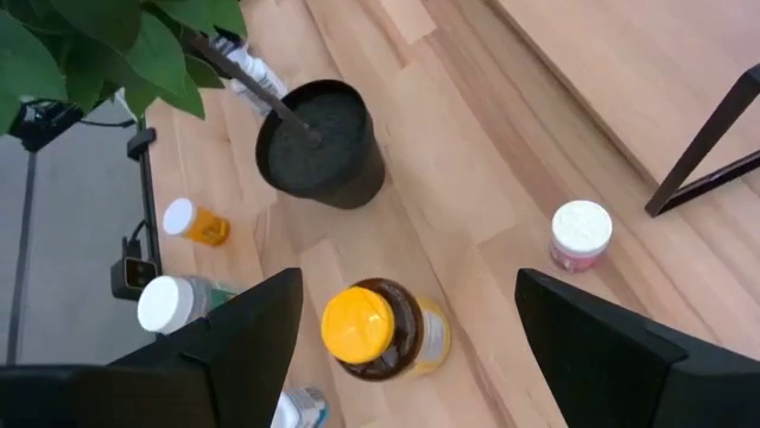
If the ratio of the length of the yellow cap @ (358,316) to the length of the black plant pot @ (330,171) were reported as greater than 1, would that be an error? yes
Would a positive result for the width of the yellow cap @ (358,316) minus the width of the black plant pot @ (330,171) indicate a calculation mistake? yes
